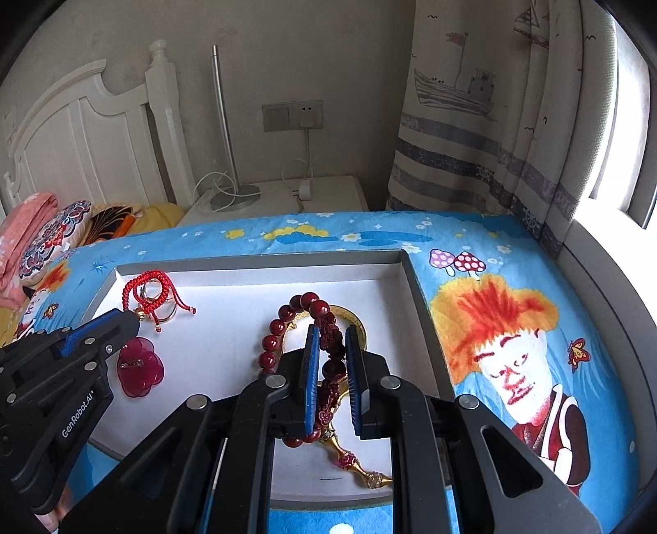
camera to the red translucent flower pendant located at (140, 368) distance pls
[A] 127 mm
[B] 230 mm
[A] 127 mm
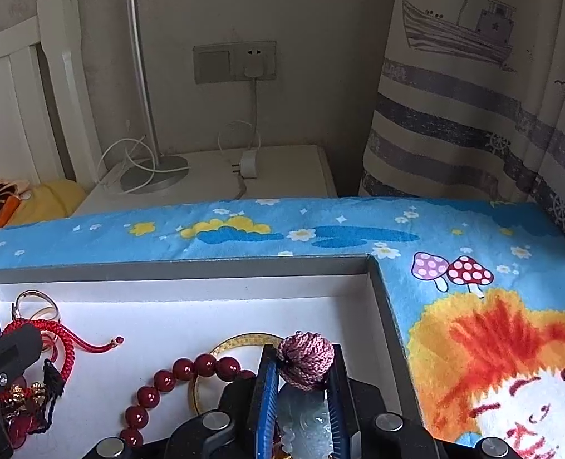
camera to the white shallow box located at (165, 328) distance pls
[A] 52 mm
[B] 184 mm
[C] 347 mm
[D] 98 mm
[B] 184 mm
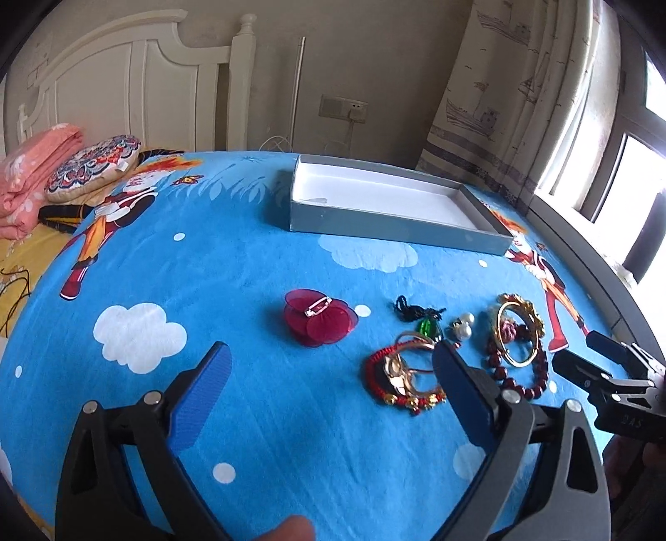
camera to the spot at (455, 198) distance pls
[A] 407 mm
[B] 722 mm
[A] 407 mm
